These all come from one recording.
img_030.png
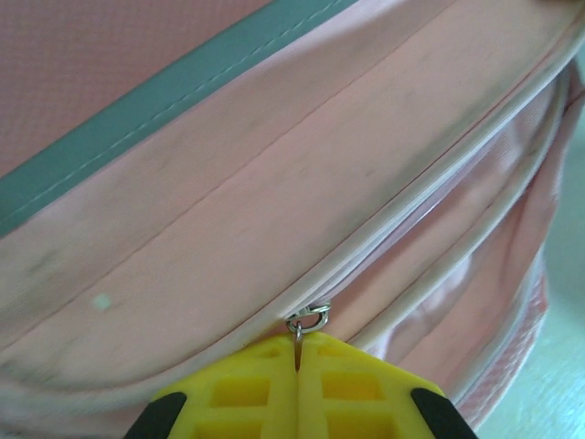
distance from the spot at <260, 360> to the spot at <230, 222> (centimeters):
4
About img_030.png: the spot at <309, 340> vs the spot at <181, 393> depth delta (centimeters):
2
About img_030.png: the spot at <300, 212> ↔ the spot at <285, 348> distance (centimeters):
4
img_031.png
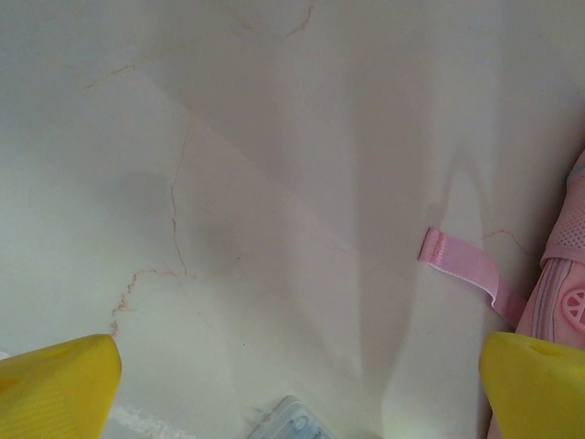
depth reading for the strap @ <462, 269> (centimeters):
27
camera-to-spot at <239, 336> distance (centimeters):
21
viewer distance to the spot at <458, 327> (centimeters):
27
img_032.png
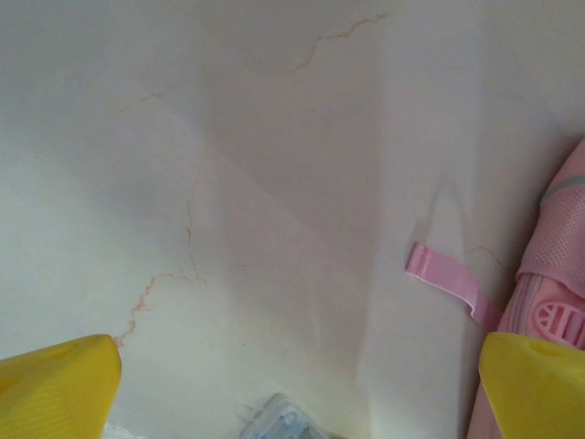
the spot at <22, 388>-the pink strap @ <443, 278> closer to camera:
spot at <22, 388>
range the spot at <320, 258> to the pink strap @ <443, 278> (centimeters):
12
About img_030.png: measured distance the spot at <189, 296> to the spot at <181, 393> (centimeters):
3
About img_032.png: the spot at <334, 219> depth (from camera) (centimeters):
25
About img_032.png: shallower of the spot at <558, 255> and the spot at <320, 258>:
spot at <320, 258>
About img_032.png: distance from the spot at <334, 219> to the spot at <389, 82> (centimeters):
11
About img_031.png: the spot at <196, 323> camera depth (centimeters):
20
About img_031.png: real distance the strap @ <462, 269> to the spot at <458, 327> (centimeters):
5
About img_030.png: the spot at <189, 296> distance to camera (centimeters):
9
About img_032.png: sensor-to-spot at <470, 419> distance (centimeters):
32
